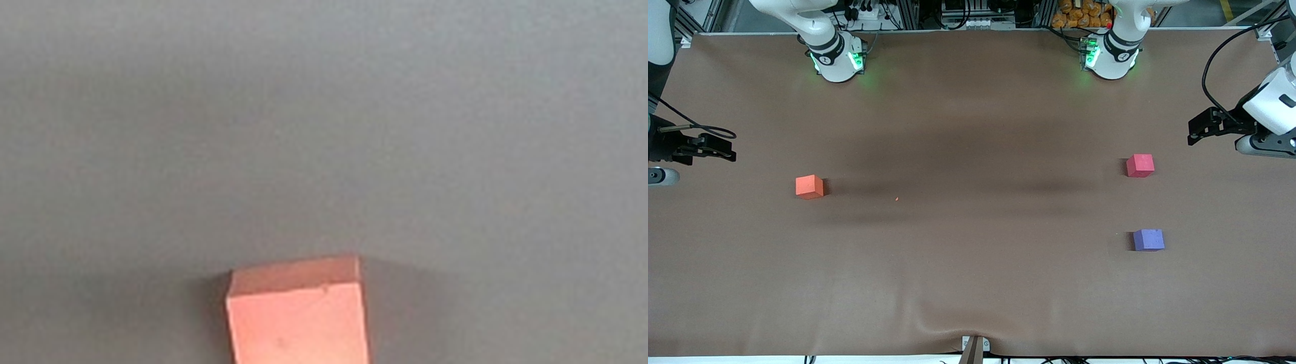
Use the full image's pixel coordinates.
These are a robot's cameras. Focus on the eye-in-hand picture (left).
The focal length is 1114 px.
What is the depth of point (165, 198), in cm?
55.8
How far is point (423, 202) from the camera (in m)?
0.56
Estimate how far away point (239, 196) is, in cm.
55.7
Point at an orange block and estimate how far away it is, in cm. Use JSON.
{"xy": [299, 336], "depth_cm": 51.4}
